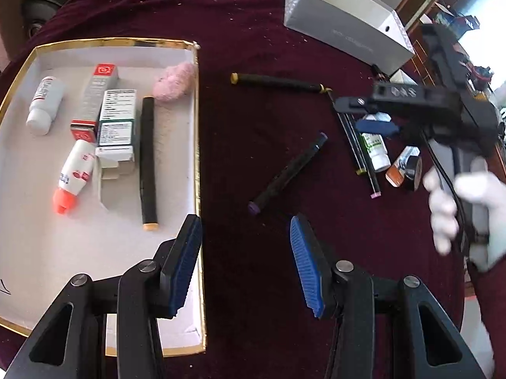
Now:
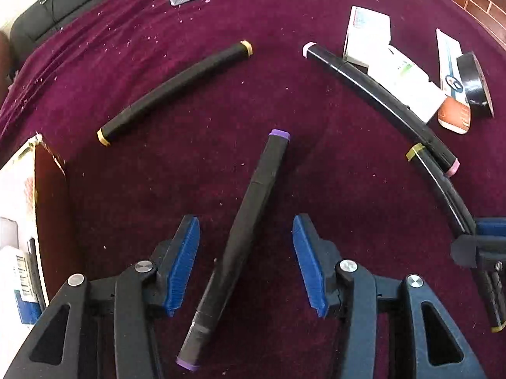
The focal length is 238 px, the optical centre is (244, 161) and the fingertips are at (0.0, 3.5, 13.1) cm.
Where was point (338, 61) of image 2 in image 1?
[355, 123]
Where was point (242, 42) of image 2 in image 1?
[321, 85]
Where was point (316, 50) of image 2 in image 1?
[350, 113]
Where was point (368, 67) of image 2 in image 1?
[365, 134]
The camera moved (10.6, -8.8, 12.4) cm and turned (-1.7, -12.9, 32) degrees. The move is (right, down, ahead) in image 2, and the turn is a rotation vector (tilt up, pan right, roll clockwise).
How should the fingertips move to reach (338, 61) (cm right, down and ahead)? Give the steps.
Same point in image 1: (355, 123)
Lens distortion: too large to triangulate
Estimated depth ~ 15.5 cm
Right of the camera ~ 6.9 cm
Down from the camera ~ -7.4 cm
From the fingertips = (right, down, depth) - fingertips = (6.9, -7.4, 15.5) - (0.0, 3.5, 13.1) = (6.9, -10.9, 2.4) cm
Between the fingers? no
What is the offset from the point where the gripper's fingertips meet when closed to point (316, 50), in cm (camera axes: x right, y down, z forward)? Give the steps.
Same point in image 1: (350, 113)
Lens distortion: too large to triangulate
Estimated depth ~ 16.5 cm
Right of the camera ~ 5.6 cm
Down from the camera ~ -8.7 cm
From the fingertips = (right, down, depth) - fingertips = (5.6, -8.7, 16.5) - (0.0, 3.5, 13.1) = (5.6, -12.2, 3.4) cm
Between the fingers? no
